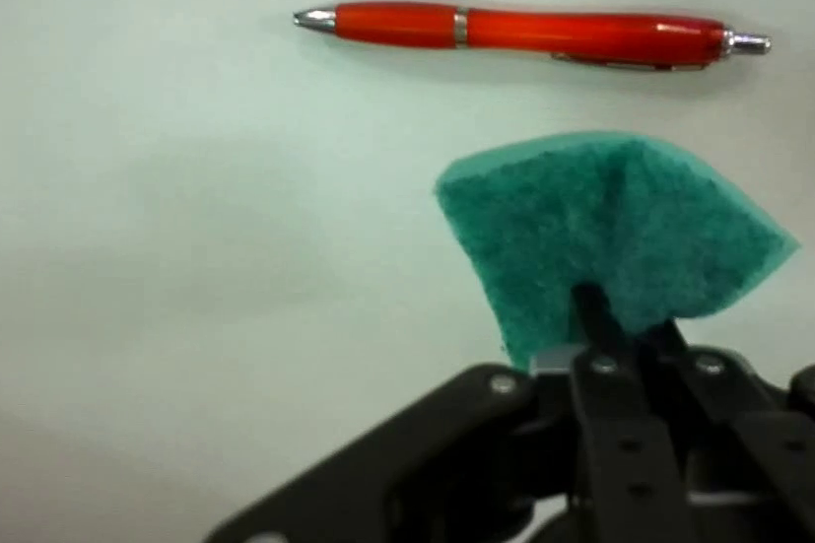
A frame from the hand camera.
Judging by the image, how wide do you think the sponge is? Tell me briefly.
Probably around 59 mm.
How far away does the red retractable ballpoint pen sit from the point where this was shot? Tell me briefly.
It's 201 mm away.
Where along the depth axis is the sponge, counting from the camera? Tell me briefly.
Its depth is about 156 mm.
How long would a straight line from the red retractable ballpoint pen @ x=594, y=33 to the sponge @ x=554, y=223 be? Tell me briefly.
The distance is about 73 mm.
